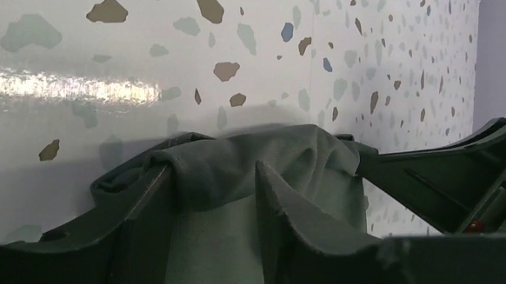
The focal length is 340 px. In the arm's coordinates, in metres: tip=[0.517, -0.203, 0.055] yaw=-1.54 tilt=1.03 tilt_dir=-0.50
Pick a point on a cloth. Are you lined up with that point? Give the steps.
Cloth: at (215, 270)
Spot straight below the gripper: (199, 163)
Offset right in the image ≈ 0.026 m
Offset up in the image ≈ -0.066 m
Image right, in the arm's axes = (cos(yaw), sin(yaw)) = (cos(-1.54), sin(-1.54)) = (0.031, -1.000)
Image up, in the arm's axes = (-sin(yaw), cos(yaw)) = (1.000, 0.031)
Move = offset right × image right + offset up × image up = 0.026 × (0.031, -1.000) + (-0.066) × (1.000, 0.031) = (-0.065, -0.028) m
Target = tip + move = (0.517, -0.203) + (-0.065, -0.028) = (0.452, -0.231) m
Length of the move = √((-0.065)² + (-0.028)²) = 0.071 m
Lined up (within 0.02 m)? 0.071 ≥ 0.02, so no
